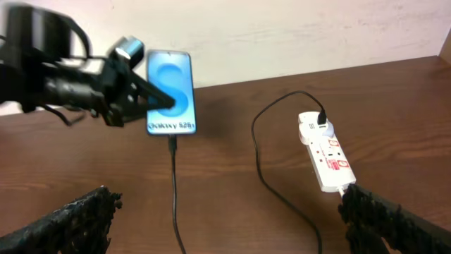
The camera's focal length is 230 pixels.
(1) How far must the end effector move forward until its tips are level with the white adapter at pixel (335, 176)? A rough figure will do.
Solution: about 28 centimeters
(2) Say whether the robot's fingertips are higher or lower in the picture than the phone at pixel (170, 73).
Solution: lower
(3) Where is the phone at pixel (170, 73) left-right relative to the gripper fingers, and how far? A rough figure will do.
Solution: left: 9 centimeters
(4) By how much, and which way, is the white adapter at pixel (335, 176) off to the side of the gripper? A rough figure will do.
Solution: right: 21 centimeters
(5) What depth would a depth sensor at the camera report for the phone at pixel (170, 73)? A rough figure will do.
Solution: about 37 centimeters
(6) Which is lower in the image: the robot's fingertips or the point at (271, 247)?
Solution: the point at (271, 247)
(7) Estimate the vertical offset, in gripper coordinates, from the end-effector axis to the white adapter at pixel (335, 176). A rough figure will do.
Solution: down: 19 centimeters
